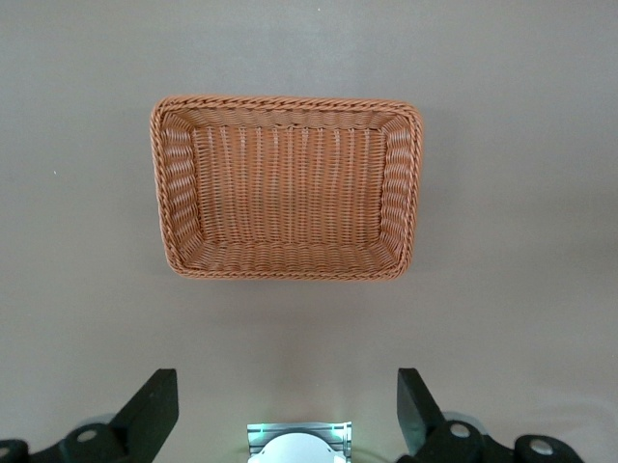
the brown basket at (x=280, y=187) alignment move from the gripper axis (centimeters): left 3.6, up 9.8
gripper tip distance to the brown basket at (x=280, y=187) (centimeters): 40.6
